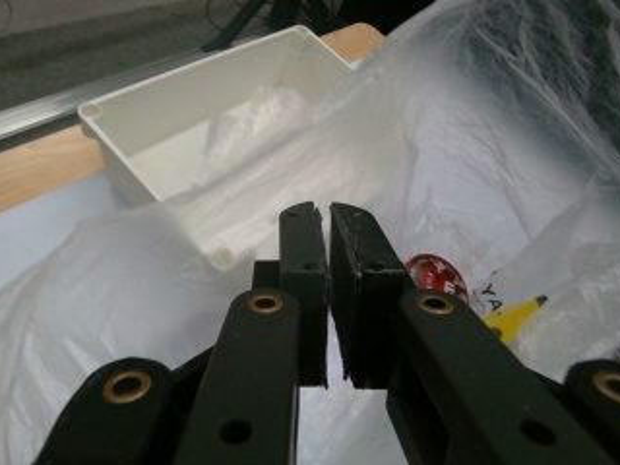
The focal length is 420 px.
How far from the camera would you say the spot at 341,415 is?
From the lens, the spot at 341,415 is about 353 mm away.
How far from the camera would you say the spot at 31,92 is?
From the lens, the spot at 31,92 is about 1241 mm away.
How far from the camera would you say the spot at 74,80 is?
From the lens, the spot at 74,80 is about 1316 mm away.
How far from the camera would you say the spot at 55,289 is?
From the lens, the spot at 55,289 is about 329 mm away.
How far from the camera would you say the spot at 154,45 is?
From the lens, the spot at 154,45 is about 1522 mm away.
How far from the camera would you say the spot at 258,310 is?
From the lens, the spot at 258,310 is about 73 mm away.
